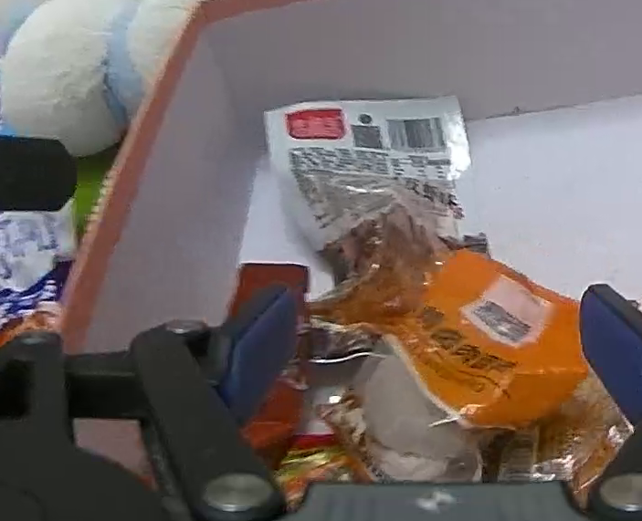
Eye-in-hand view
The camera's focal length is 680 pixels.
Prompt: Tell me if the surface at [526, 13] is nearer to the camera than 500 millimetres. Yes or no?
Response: Yes

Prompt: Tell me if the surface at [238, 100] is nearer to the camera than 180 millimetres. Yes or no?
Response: No

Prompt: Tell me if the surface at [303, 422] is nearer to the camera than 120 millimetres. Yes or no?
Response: No

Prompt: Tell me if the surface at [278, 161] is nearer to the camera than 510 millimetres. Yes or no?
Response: Yes

